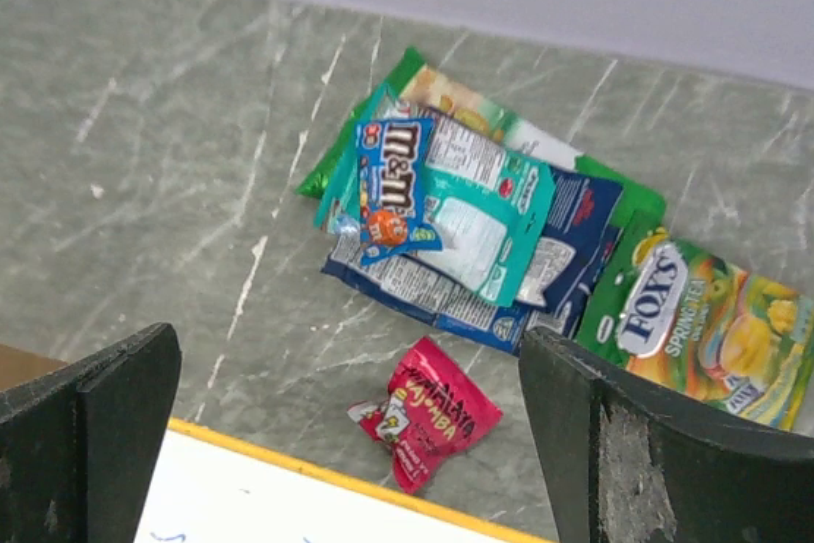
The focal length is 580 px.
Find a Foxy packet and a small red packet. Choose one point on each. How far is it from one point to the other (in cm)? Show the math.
Foxy packet: pixel (704, 322), depth ≈ 44.3 cm
Small red packet: pixel (426, 409), depth ≈ 44.5 cm
Offset in the image plane ≈ 22.6 cm
Depth offset = 44.5 - 44.3 = 0.2 cm
Total distance = √(offset in the image plane² + depth offset²) = √(22.6² + 0.2²) = 22.6 cm
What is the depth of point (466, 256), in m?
0.446
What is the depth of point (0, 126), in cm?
59.4
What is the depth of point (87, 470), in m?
0.099
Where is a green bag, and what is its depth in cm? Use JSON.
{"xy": [407, 68], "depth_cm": 54.1}
